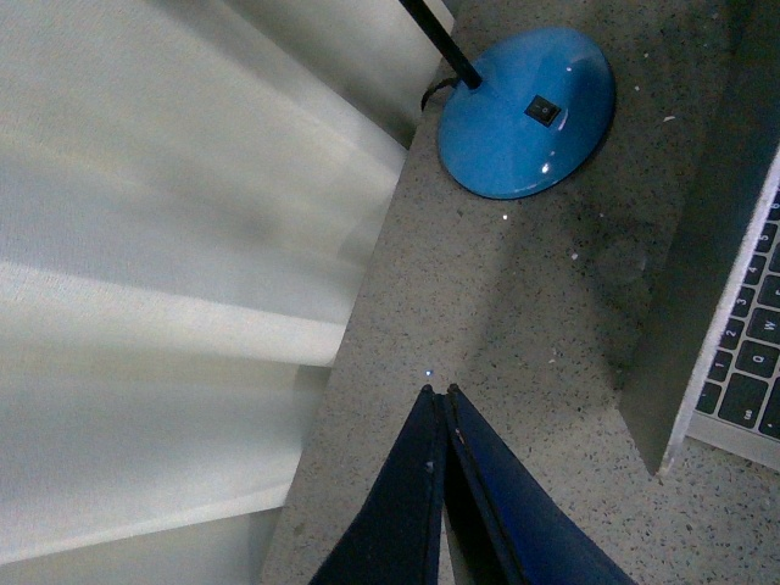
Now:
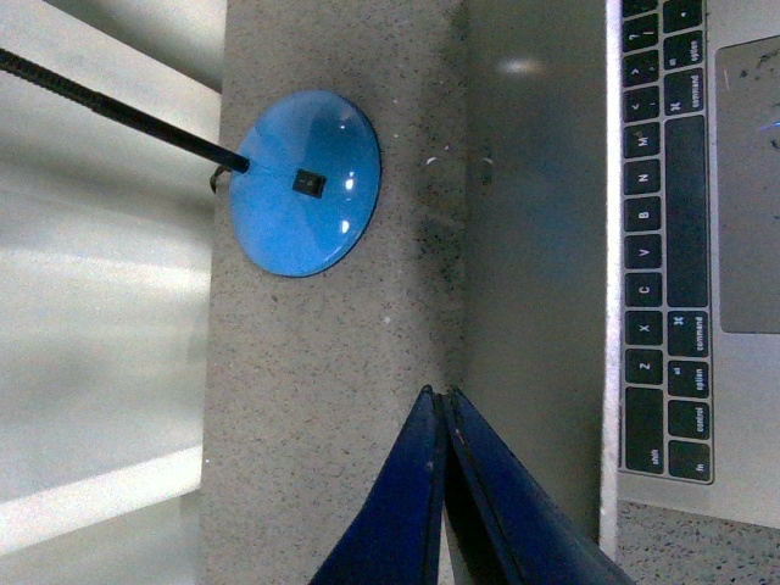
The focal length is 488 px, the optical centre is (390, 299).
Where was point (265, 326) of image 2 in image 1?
[442, 235]
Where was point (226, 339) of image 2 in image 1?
[398, 239]
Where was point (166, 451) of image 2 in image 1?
[322, 318]
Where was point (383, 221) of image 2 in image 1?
[598, 165]
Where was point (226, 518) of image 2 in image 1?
[351, 395]
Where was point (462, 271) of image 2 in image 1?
[671, 228]
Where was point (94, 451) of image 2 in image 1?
[275, 293]
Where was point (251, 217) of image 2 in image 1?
[466, 132]
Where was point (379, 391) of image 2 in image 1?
[546, 319]
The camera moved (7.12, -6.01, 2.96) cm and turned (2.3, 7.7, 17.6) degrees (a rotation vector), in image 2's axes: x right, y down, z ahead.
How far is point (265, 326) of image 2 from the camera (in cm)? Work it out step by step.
Same point in image 1: (442, 235)
Lens distortion: small
Without the rotation = (442, 235) rotated by (-2.3, -7.7, -17.6) degrees = (359, 252)
Shift in x = 359 - 265 = 94 px
Pixels from centre = 359 - 390 = -31 px
Depth = (focal length * move right - pixels from centre * move ahead) / shift = (488 * 7.12 - (-31) * 2.96) / 94 = (3474.56 - (-91.76)) / 94 = 3566.32 / 94 = 37.9 cm
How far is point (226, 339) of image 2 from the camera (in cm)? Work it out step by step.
Same point in image 1: (398, 239)
Lens distortion: small
Without the rotation = (398, 239) rotated by (-2.3, -7.7, -17.6) degrees = (318, 269)
Shift in x = 318 - 226 = 92 px
Pixels from centre = 318 - 390 = -72 px
Depth = (focal length * move right - pixels from centre * move ahead) / shift = (488 * 7.12 - (-72) * 2.96) / 92 = (3474.56 - (-213.12)) / 92 = 3687.68 / 92 = 40.1 cm
